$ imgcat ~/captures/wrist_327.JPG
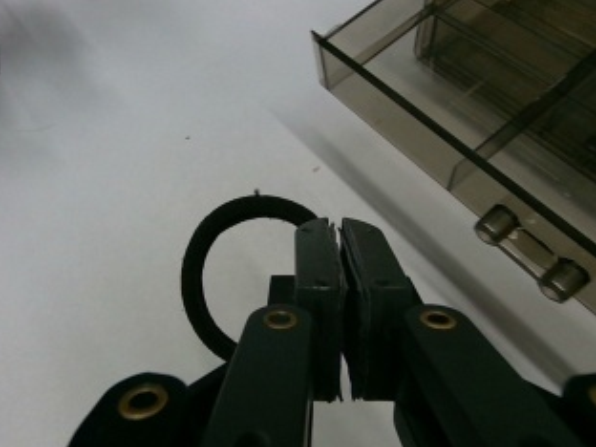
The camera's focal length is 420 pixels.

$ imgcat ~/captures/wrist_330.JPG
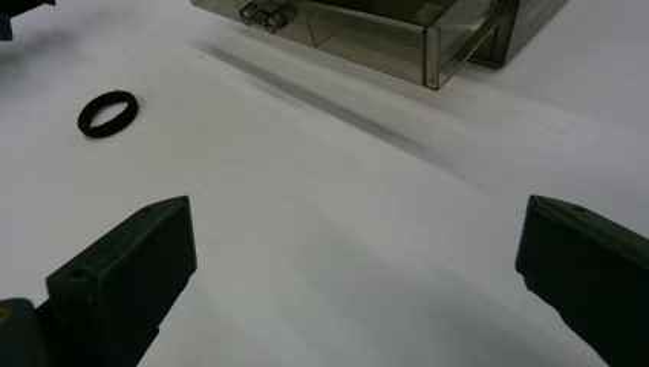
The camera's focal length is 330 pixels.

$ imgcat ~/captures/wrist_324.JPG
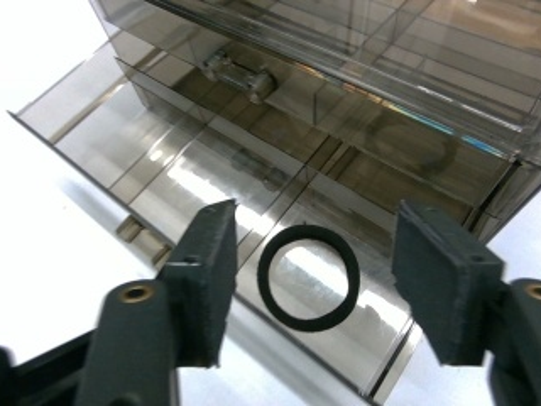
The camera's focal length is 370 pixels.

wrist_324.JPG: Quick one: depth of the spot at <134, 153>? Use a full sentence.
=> In camera coordinates, the spot at <134, 153> has a depth of 25.8 centimetres.
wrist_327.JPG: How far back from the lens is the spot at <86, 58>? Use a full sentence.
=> The estimated depth of the spot at <86, 58> from the camera is 27.4 centimetres.
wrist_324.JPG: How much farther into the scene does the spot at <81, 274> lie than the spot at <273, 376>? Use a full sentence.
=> The offset in depth of the spot at <81, 274> relative to the spot at <273, 376> is 3.9 centimetres.
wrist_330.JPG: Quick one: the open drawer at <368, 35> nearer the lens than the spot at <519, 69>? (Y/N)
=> Y
